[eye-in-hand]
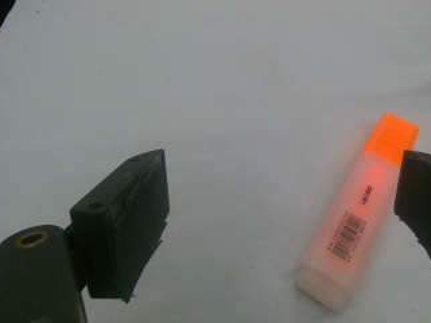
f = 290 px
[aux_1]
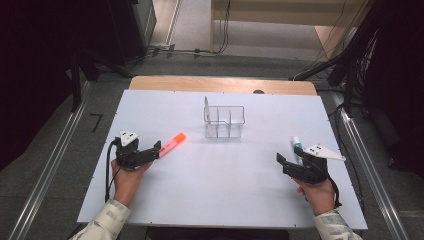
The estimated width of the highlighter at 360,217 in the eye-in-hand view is 2.3 centimeters.
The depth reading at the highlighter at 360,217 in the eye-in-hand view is 13.7 centimeters.
